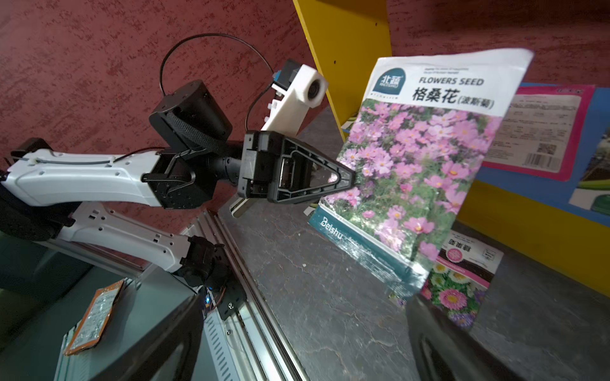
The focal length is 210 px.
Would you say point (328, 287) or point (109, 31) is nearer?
point (328, 287)

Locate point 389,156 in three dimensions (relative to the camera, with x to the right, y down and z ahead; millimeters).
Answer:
(74, -24, 179)

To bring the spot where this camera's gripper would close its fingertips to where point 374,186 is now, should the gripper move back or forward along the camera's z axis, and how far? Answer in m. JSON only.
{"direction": "forward", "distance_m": 0.087}

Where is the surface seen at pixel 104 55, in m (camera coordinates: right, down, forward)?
(-0.471, -0.293, 0.511)

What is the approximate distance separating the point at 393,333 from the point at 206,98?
16.84 inches

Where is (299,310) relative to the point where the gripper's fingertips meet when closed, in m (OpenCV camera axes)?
(-0.004, 0.190, 0.350)

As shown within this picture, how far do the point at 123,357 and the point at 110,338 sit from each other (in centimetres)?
82.1

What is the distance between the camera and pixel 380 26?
461 mm

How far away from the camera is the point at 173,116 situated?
0.728ft

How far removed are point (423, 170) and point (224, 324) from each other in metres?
0.53

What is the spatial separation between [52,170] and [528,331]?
0.67 m

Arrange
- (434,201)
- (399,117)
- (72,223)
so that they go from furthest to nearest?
(72,223), (399,117), (434,201)

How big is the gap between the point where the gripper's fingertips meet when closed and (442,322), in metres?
0.05

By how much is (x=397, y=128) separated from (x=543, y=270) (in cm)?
36.4

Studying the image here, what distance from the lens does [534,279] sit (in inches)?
12.76

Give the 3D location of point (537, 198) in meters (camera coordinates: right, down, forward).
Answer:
(0.295, 0.015, 0.265)

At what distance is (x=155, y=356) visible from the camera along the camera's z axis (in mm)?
67

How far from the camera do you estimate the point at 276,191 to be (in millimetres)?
219

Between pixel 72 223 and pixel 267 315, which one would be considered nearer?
pixel 72 223

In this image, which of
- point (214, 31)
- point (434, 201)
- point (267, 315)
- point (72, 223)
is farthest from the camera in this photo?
point (214, 31)

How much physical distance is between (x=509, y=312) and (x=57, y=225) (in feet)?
2.29

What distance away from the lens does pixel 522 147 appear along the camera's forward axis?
296mm

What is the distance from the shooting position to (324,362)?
1.229 feet

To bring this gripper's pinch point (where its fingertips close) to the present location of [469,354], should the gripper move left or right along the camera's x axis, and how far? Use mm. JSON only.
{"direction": "right", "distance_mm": 50}

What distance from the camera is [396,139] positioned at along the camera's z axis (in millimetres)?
178

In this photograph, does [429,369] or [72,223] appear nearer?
[429,369]

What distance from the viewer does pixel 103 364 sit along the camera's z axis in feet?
1.87
